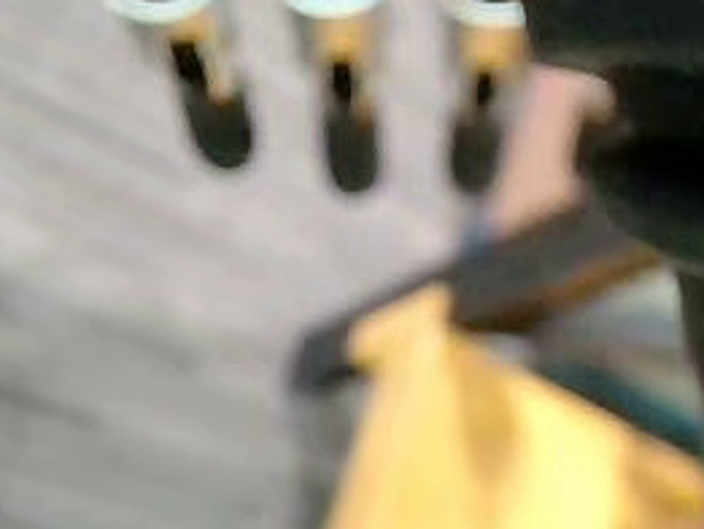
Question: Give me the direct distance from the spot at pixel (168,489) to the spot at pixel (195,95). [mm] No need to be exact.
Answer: 418

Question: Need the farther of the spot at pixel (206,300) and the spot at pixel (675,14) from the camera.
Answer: spot at pixel (206,300)

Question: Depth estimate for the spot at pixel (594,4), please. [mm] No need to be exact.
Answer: 66

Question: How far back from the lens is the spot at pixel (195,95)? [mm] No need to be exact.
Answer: 150

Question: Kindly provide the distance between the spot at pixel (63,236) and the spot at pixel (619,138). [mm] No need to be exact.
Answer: 504

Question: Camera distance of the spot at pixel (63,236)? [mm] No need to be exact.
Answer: 533

